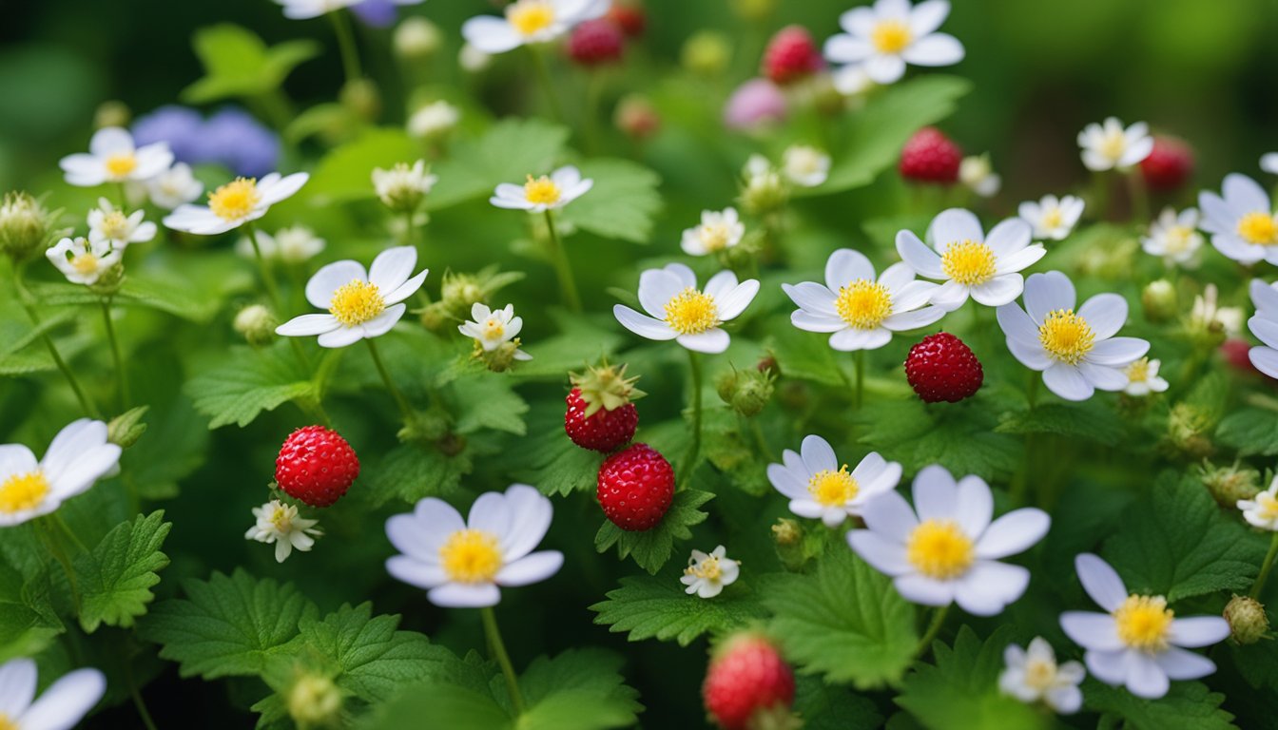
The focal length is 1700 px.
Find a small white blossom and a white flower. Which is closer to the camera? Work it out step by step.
Small white blossom: at (282, 529), depth ≈ 26.8 cm
White flower: at (950, 544), depth ≈ 23.5 cm
Compare the depths: 23.5 < 26.8
Answer: white flower
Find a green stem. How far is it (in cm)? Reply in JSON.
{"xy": [50, 344], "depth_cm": 27.9}
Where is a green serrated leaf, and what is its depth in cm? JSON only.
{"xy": [226, 624], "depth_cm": 26.4}
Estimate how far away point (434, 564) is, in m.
0.242
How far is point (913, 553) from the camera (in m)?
0.237
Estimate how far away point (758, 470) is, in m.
0.279
